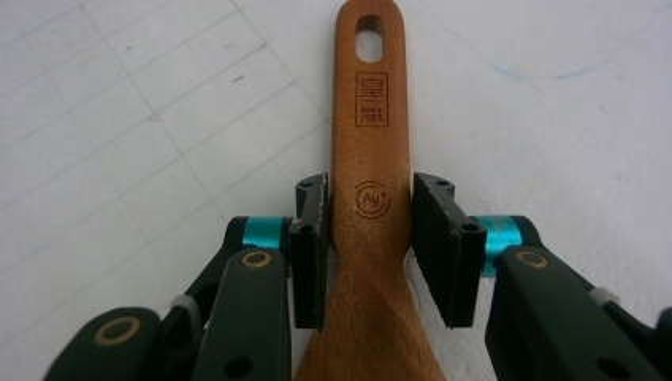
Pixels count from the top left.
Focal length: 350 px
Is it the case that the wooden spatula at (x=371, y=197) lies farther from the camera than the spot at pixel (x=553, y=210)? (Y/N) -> N
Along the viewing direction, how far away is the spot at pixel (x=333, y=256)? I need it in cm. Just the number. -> 9.0
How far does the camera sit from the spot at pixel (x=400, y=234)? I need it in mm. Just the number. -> 87
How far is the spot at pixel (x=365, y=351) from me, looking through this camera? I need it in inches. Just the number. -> 3.2
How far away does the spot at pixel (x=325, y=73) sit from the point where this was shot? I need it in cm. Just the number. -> 12.5
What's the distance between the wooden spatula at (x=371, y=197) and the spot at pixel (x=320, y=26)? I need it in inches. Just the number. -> 3.1
